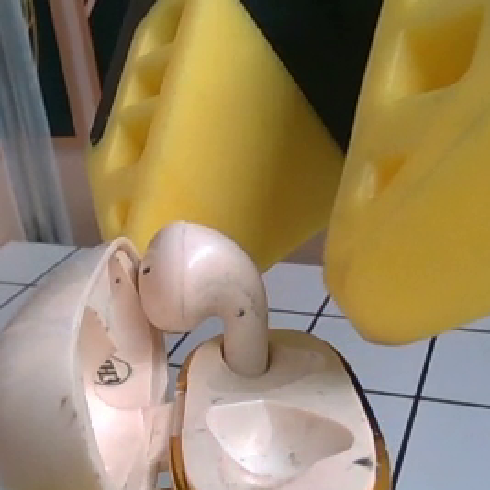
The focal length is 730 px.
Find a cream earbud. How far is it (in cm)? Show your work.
Position in the image: (197, 276)
Edge pixels: (145, 255), (266, 324)
Apparent size = sqrt((266 - 145)^2 + (324 - 255)^2) = 139 px
Physical size ≈ 1.8 cm
Distance = focal length * physical size / apparent size = 730 * 1.8 / 139 = 9.5 cm
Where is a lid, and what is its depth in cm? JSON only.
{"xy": [74, 412], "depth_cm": 6.9}
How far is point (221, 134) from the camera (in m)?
0.124
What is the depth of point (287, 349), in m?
0.098
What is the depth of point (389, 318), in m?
0.083
